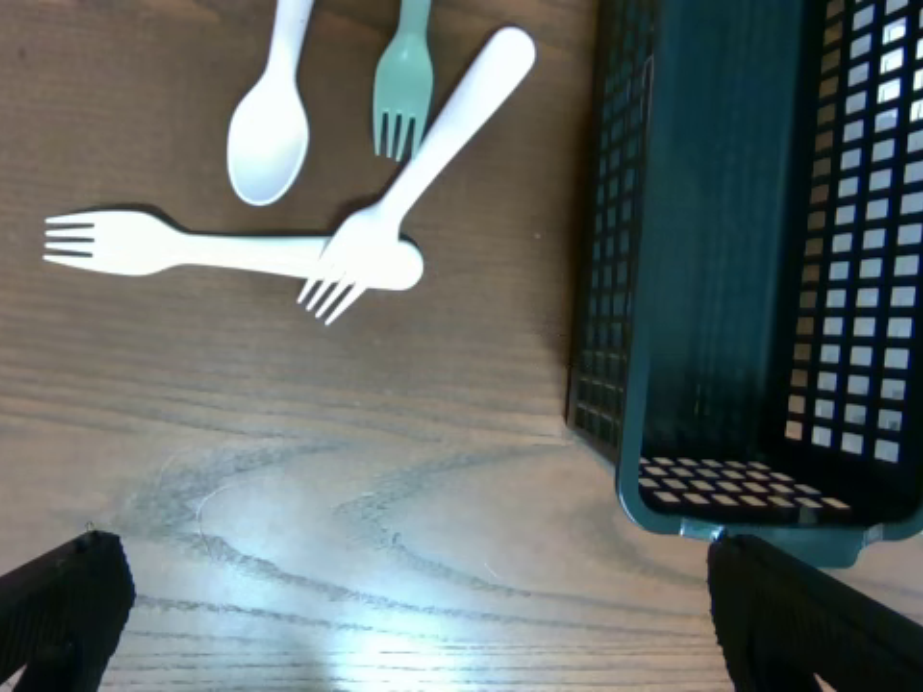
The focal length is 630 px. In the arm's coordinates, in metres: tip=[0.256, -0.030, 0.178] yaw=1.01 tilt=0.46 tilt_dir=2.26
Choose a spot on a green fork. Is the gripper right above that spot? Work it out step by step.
Green fork: pixel (406, 77)
Going straight down, the gripper lands at: (343, 413)
Gap right in the image ≈ 0.025 m
Gap up in the image ≈ 0.149 m
Image right, in the arm's axes = (cos(yaw), sin(yaw)) = (cos(1.01), sin(1.01)) = (0.532, 0.847)
Image up, in the arm's axes = (-sin(yaw), cos(yaw)) = (-0.847, 0.532)
Move = gap right · image right + gap up · image up = 0.025 · (0.532, 0.847) + 0.149 · (-0.847, 0.532) = (-0.113, 0.100) m
Target = tip + move = (0.256, -0.030) + (-0.113, 0.100) = (0.143, 0.070) m
Length of the move = √((-0.113)² + 0.100²) = 0.151 m
Lined up (within 0.02 m)? 0.151 ≥ 0.02, so no
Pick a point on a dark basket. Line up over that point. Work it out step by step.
Dark basket: pixel (773, 479)
Going straight down, the gripper lands at: (343, 413)
Gap right in the image ≈ 0.182 m
Gap up in the image ≈ -0.024 m
Image right, in the arm's axes = (cos(yaw), sin(yaw)) = (cos(1.01), sin(1.01)) = (0.532, 0.847)
Image up, in the arm's axes = (-sin(yaw), cos(yaw)) = (-0.847, 0.532)
Move = gap right · image right + gap up · image up = 0.182 · (0.532, 0.847) + (-0.024) · (-0.847, 0.532) = (0.117, 0.141) m
Target = tip + move = (0.256, -0.030) + (0.117, 0.141) = (0.373, 0.111) m
Length of the move = √(0.117² + 0.141²) = 0.183 m
Lined up before moving (within 0.02 m)? 0.183 ≥ 0.02, so no
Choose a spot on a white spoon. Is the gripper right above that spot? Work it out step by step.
White spoon: pixel (266, 133)
Going straight down, the gripper lands at: (343, 413)
Gap right in the image ≈ -0.036 m
Gap up in the image ≈ 0.121 m
Image right, in the arm's axes = (cos(yaw), sin(yaw)) = (cos(1.01), sin(1.01)) = (0.532, 0.847)
Image up, in the arm's axes = (-sin(yaw), cos(yaw)) = (-0.847, 0.532)
Move = gap right · image right + gap up · image up = -0.036 · (0.532, 0.847) + 0.121 · (-0.847, 0.532) = (-0.122, 0.034) m
Target = tip + move = (0.256, -0.030) + (-0.122, 0.034) = (0.134, 0.004) m
Length of the move = √((-0.122)² + 0.034²) = 0.127 m
Lined up (within 0.02 m)? 0.127 ≥ 0.02, so no
